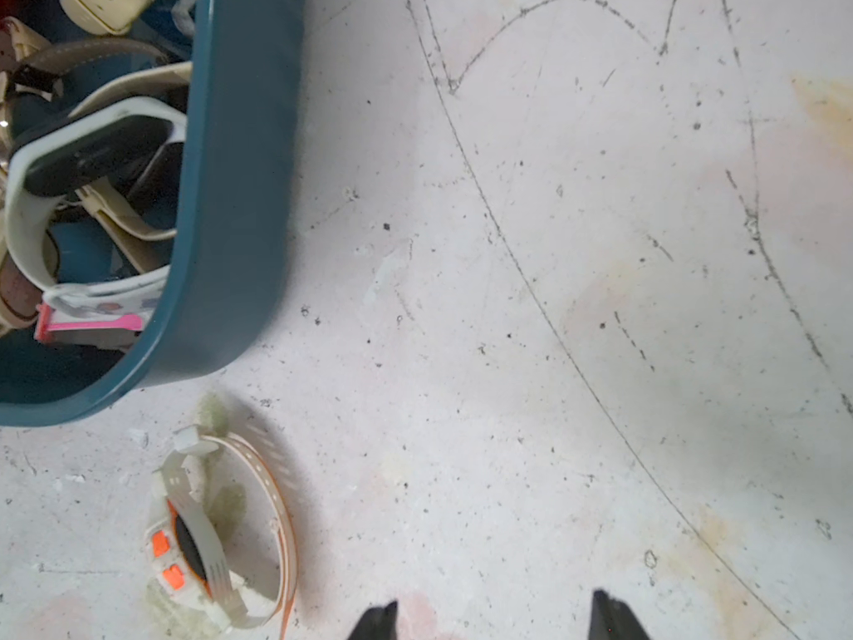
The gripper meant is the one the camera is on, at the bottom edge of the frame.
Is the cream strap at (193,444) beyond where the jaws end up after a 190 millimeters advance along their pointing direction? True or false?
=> false
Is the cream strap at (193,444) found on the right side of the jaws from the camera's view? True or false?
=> false
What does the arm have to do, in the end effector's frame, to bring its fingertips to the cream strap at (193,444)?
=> 101 millimeters left, 32 millimeters down, 89 millimeters forward
